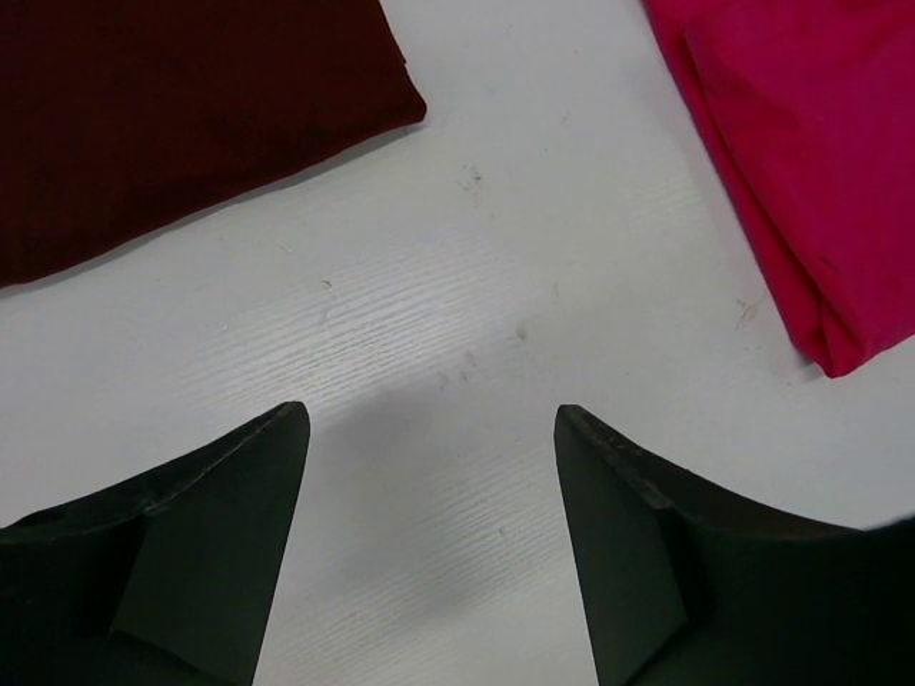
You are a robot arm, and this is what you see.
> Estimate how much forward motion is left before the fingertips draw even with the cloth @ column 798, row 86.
About 211 mm.
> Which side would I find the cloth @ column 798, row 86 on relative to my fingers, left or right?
That's right.
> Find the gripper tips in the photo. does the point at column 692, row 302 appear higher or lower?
The point at column 692, row 302 is higher in the photo.
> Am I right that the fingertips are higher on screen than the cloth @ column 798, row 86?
No.
